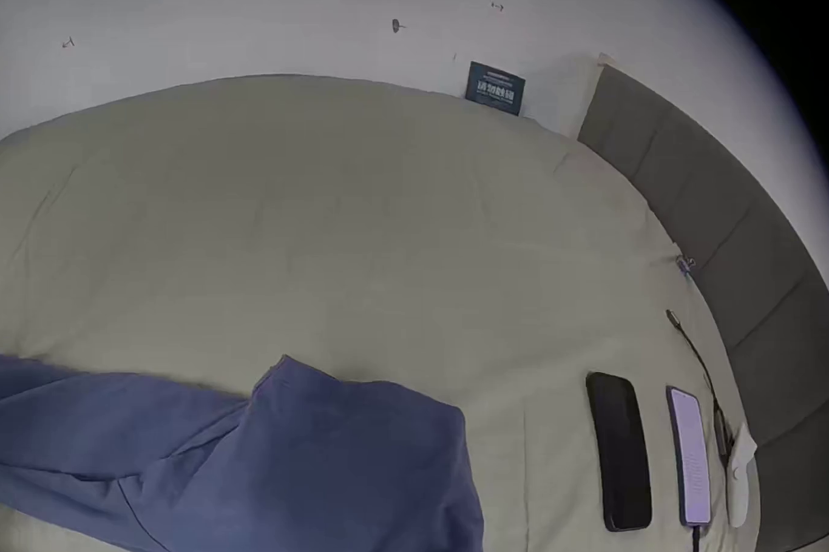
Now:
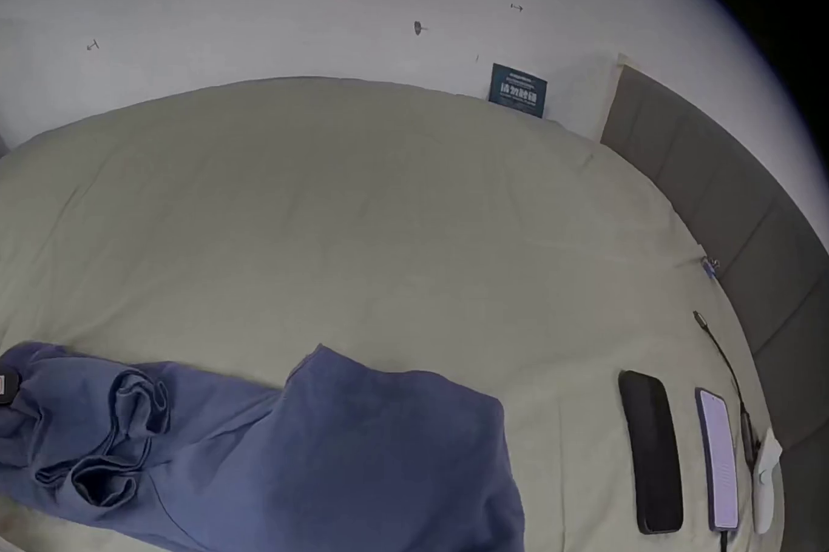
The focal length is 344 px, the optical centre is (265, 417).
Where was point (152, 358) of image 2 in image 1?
[121, 369]
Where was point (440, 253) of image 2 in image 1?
[407, 257]
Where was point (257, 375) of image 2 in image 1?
[224, 384]
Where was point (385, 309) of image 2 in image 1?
[350, 316]
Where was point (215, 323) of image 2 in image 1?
[183, 333]
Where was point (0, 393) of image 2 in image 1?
moved
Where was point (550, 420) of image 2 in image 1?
[514, 424]
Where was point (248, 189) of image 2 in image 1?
[218, 193]
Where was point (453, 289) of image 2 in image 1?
[419, 294]
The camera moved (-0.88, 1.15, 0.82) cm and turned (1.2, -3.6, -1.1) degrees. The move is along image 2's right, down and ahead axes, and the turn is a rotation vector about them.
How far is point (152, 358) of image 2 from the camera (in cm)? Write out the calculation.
Same point in image 1: (121, 369)
Lens distortion: too large to triangulate
Depth ≈ 27.7 cm
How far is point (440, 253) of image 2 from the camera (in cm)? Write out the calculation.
Same point in image 1: (407, 257)
Lens distortion: too large to triangulate
Depth ≈ 28.0 cm
